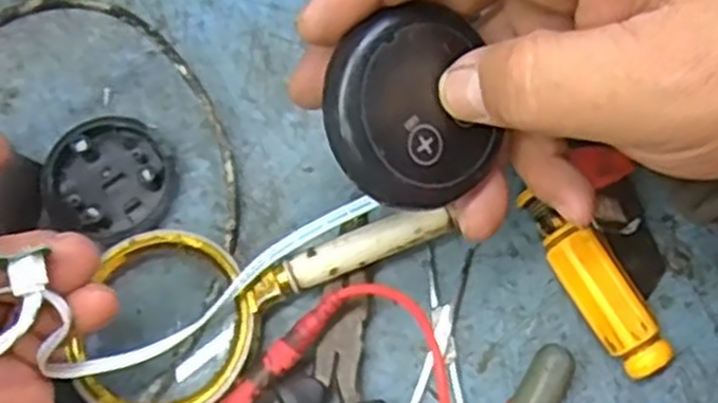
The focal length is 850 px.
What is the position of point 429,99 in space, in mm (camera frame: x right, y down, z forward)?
(20, -29, 237)

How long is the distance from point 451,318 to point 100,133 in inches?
5.98

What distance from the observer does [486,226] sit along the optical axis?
10.00 inches

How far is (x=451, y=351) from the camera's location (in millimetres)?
312

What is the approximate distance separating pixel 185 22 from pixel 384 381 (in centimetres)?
16.6

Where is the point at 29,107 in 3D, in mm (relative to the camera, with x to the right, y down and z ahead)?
(-131, -38, 346)

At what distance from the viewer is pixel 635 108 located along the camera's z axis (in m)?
0.20

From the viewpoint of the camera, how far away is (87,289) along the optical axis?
251 millimetres

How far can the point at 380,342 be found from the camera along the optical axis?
315 mm

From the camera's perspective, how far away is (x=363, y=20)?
22.9cm

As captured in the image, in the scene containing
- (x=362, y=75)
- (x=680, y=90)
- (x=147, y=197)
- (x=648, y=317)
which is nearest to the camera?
(x=680, y=90)

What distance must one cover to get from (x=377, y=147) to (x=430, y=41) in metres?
0.04

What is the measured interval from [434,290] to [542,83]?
12.8cm

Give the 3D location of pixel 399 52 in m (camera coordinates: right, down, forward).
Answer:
(0.011, -0.041, 0.231)

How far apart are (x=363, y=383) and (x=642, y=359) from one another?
0.10 m

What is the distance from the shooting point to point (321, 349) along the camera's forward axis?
0.30 meters

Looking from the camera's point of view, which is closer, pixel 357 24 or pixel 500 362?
pixel 357 24

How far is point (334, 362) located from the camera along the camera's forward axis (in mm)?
302

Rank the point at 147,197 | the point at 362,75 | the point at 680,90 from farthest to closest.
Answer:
the point at 147,197, the point at 362,75, the point at 680,90

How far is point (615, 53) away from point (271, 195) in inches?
6.48

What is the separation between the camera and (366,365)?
12.32 inches

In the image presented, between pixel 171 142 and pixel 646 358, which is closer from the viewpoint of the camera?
pixel 646 358

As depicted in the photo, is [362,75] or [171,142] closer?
[362,75]
